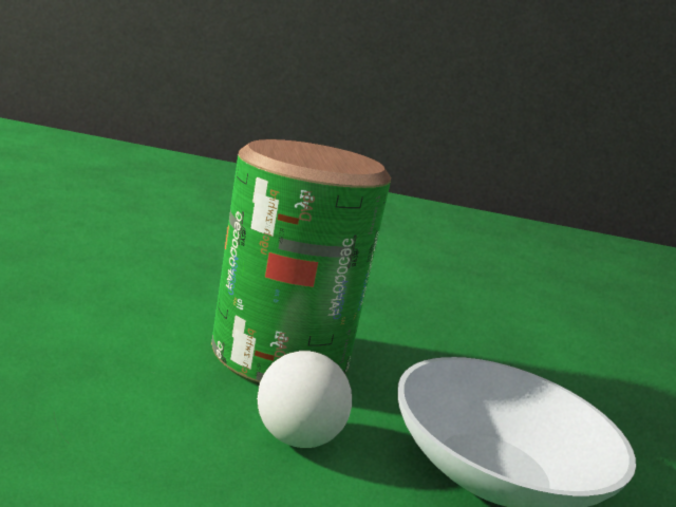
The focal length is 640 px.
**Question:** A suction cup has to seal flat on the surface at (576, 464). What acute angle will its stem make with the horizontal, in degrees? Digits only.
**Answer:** 48

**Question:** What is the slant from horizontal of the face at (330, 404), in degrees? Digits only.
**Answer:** 63

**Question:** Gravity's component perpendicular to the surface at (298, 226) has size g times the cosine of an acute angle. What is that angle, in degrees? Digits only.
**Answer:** 90

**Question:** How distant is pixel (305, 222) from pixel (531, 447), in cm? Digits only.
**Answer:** 14

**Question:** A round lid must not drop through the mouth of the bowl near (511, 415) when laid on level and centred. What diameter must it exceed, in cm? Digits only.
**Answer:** 9

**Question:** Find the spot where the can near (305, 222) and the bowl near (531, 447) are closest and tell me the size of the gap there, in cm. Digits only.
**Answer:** 4

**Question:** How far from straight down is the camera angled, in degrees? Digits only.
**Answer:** 72

